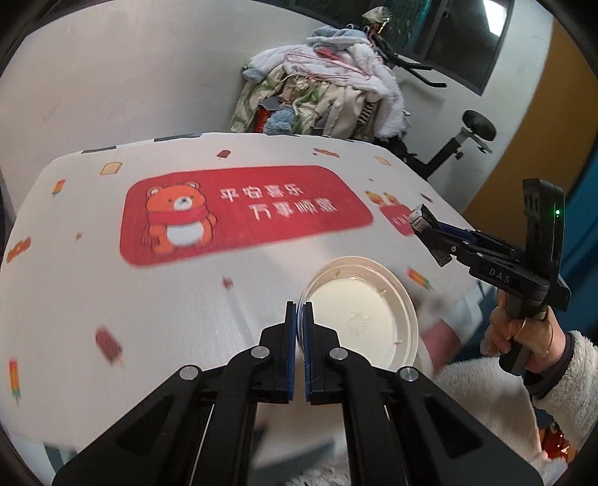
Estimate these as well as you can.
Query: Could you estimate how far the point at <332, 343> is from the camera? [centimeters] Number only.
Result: 8.9
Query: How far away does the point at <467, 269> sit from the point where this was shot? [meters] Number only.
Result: 0.358
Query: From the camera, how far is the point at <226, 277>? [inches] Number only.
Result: 9.0
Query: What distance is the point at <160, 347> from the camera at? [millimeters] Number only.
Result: 162
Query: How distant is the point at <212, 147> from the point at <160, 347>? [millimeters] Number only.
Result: 380
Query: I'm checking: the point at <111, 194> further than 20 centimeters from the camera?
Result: Yes.
